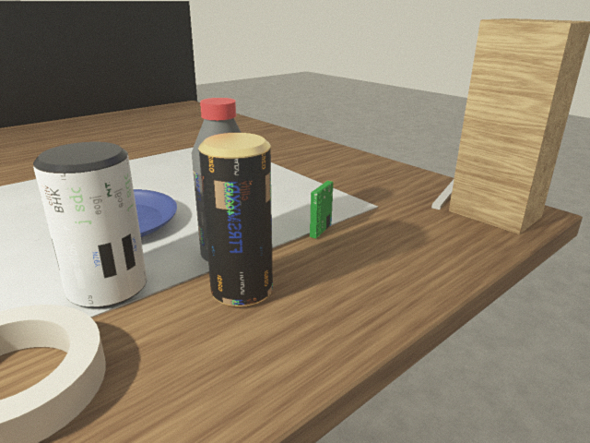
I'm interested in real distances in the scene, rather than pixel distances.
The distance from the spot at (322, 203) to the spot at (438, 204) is 168 millimeters.
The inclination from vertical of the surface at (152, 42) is 0°.
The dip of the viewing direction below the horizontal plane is 26°.
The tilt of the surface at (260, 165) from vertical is 0°.
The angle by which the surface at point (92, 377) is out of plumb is 0°.
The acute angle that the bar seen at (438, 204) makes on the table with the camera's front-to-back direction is 31°.
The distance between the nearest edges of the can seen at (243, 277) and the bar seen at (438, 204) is 253 millimeters.
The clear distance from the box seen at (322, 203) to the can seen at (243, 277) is 90 millimeters.
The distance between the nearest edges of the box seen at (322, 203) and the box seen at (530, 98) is 150 millimeters.
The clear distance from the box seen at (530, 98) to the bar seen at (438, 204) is 11 millimeters.
